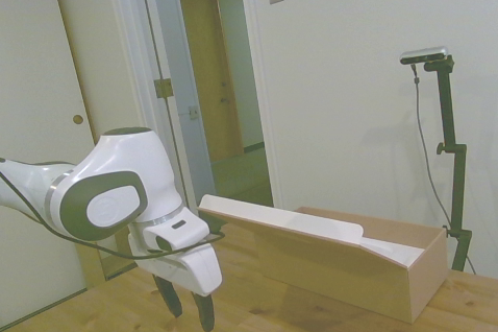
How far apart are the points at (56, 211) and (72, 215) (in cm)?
2.7
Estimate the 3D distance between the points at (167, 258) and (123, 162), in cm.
17.6
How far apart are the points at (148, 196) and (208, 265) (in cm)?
13.3
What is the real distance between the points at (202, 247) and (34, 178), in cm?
25.1
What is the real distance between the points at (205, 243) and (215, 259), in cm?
2.8
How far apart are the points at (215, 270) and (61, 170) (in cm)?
25.5
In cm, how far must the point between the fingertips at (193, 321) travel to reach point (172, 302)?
5.0
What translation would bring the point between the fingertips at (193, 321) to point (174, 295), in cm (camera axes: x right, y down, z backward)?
-3.6, -4.0, -1.3
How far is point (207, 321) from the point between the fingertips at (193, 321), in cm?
5.6
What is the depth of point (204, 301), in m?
0.656
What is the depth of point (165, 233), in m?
0.593
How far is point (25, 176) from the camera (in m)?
0.566
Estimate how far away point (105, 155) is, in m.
0.551
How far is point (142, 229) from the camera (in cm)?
60.5
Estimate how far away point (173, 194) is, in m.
0.622
